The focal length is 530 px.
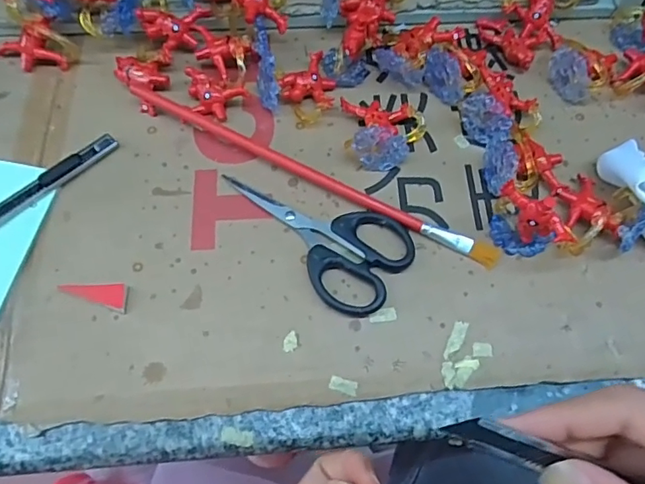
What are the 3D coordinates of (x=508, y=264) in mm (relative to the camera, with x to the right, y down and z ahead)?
(114, 14, 318)

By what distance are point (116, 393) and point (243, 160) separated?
16.1 centimetres

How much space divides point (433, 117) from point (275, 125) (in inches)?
4.38

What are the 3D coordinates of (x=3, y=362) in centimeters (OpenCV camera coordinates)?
(-17.4, 6.6, 29.4)

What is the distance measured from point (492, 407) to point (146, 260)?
0.720 feet

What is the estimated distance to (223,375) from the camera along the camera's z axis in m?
0.292

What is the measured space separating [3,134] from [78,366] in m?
0.173

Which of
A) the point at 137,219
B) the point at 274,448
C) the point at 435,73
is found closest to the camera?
the point at 274,448

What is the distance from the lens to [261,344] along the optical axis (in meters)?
0.299

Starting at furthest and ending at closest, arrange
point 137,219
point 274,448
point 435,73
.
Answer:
point 435,73 → point 137,219 → point 274,448

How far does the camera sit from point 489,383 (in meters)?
0.294

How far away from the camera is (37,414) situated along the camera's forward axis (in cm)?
28.7

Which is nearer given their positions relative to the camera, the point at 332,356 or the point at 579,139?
the point at 332,356

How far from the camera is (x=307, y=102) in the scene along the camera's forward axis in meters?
0.370

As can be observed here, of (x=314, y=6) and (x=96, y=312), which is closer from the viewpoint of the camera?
(x=96, y=312)

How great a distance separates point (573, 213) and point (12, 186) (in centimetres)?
34.7

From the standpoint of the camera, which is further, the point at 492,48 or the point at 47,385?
the point at 492,48

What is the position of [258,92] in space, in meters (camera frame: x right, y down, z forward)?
(-0.045, -0.104, 0.371)

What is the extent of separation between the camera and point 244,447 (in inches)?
11.20

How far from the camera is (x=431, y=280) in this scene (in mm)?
316

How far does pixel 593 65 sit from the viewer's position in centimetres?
36.5

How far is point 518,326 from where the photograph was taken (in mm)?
305

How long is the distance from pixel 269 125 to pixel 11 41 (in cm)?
19.4
